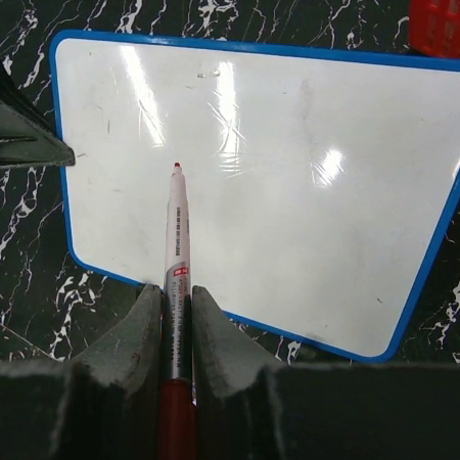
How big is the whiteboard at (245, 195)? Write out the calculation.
True size ~ 30.3 cm
Edge pixels: (62, 179), (451, 214)
Size in the image = sqrt((451 - 62)**2 + (214 - 179)**2) = 391 px
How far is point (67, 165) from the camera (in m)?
0.349
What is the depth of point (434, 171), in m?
0.233
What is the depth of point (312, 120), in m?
0.259
